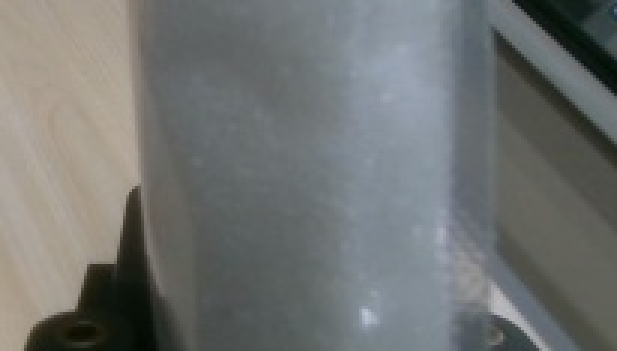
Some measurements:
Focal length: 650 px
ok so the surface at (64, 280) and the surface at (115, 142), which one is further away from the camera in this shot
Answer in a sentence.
The surface at (115, 142) is deeper.

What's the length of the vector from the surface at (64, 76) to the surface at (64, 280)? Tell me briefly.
About 13.9 centimetres apart.

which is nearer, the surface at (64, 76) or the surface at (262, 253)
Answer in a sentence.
It looks like the surface at (262, 253) is nearer.

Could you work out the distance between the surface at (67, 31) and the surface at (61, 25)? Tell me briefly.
Straight line: 0.5 centimetres.

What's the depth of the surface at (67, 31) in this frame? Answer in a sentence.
It's about 36.6 centimetres away.

